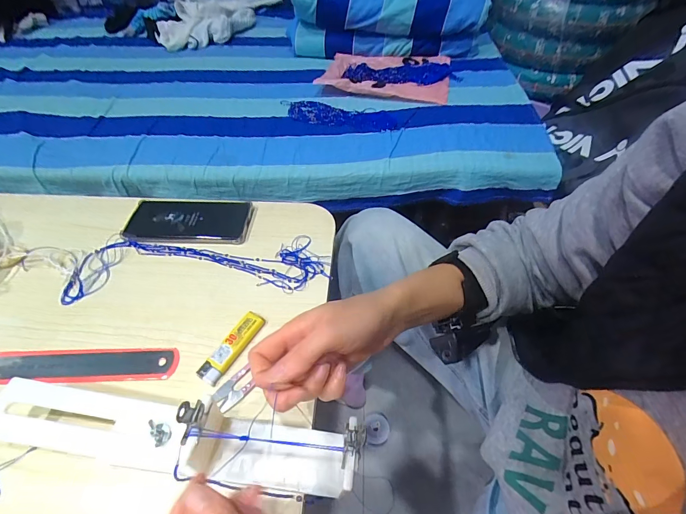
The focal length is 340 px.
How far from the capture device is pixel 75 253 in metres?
0.449

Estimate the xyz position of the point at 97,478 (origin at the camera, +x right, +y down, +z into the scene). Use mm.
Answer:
(-201, 182, 279)

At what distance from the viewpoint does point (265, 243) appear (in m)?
0.456

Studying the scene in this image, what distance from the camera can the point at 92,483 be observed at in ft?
0.909

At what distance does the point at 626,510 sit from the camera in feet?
0.712

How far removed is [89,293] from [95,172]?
34.4cm

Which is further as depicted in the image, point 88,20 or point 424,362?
point 88,20

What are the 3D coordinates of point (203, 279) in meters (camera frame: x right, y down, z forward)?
(-0.171, 0.028, 0.417)

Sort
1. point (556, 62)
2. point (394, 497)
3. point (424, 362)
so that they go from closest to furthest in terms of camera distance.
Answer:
point (424, 362) → point (394, 497) → point (556, 62)

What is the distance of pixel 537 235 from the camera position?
33.7 cm

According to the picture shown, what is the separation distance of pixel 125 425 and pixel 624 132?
0.895m

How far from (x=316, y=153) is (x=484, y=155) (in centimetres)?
30.9

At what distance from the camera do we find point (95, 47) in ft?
3.306

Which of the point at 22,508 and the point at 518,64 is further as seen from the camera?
the point at 518,64

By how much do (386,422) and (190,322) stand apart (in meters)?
0.520

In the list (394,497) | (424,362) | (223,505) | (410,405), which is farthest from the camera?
(410,405)

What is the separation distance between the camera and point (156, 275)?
422mm

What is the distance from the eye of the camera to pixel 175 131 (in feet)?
2.238

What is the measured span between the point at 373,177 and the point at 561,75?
2.322 feet

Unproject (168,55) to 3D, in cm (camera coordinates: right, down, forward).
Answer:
(-49.7, -57.5, 96.8)

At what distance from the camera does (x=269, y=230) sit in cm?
47.0

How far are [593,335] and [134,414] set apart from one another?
38.1cm
